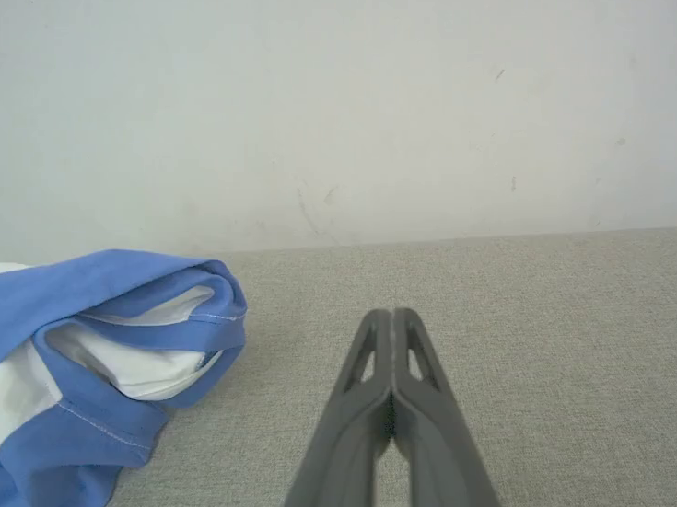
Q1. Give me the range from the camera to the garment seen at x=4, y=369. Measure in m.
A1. 0.242 m or so.

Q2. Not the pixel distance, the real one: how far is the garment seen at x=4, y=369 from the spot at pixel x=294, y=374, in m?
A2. 0.146 m or so.

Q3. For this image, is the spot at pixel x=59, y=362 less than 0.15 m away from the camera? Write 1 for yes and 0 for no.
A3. 0

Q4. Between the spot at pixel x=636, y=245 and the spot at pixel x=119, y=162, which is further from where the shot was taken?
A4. That's the spot at pixel x=119, y=162.

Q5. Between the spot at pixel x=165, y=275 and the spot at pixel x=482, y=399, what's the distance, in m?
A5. Roughly 0.185 m in a straight line.

